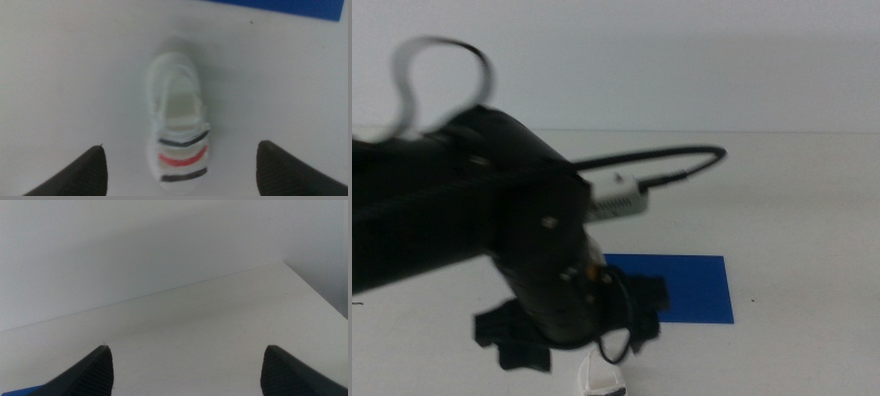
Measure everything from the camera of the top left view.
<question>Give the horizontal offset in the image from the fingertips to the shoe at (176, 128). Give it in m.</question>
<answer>left 0.002 m</answer>
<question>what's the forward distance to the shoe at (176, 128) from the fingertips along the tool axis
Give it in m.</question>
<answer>0.083 m</answer>
